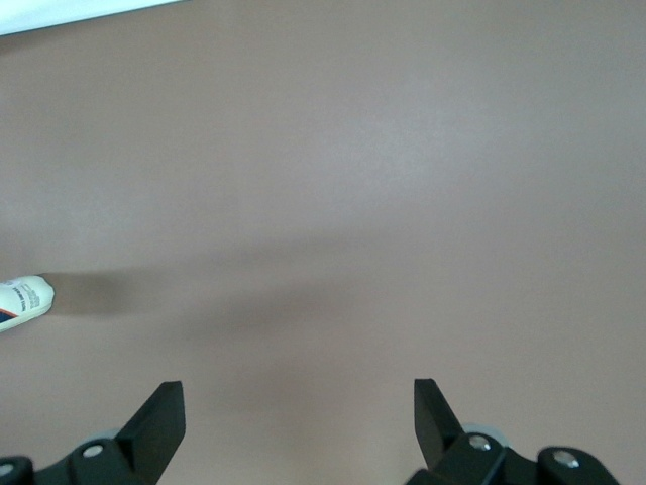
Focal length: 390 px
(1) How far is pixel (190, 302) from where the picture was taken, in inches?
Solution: 26 inches.
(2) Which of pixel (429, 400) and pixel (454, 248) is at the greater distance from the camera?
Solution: Pixel (454, 248).
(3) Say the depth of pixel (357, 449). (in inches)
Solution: 27 inches.
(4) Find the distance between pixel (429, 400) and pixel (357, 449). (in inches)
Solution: 25 inches.
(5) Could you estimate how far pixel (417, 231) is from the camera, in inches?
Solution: 25 inches.
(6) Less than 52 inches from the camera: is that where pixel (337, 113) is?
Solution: Yes.
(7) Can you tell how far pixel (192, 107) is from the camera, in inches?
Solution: 24 inches.
